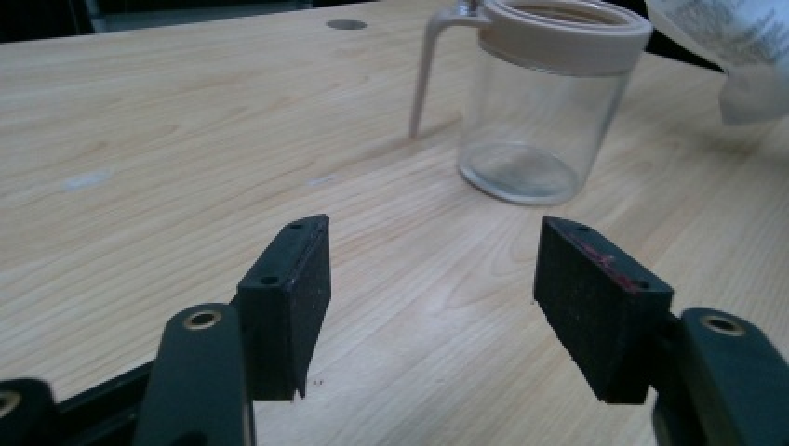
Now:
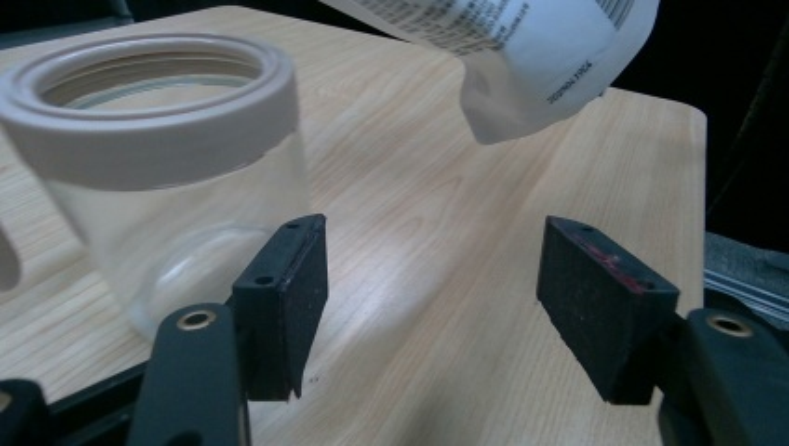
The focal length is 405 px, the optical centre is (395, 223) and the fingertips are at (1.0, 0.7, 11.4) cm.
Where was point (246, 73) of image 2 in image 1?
[603, 21]
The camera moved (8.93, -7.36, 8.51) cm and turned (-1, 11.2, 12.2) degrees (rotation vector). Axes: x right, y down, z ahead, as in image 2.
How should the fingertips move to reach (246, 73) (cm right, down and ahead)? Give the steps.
Match in image 1: (603, 21)
Lens distortion: small
Without the rotation = (603, 21) rotated by (1, -11.2, -12.2) degrees = (469, -3)
Parallax in x = 469 − 246 = 223 px
Pixels from centre = 469 − 395 = 74 px
Depth = (focal length × move right − pixels from centre × move ahead) ÷ parallax = (405 × 8.93 − 74 × 8.51) ÷ 223 = (3616.65 − 629.74) ÷ 223 = 2986.91 ÷ 223 = 13.4 cm
Right of the camera = (x − centre x) × depth ÷ focal length = (246 − 395) × 13.4 ÷ 405 = -4.9 cm
Down from the camera = (y − centre y) × depth ÷ focal length = (73 − 223) × 13.4 ÷ 405 = -5.0 cm
From the fingertips = (right, down, depth) − fingertips = (-4.9, -5.0, 13.4) − (1.0, 0.7, 11.4) = (-5.9, -5.7, 2.0) cm
Between the fingers? no
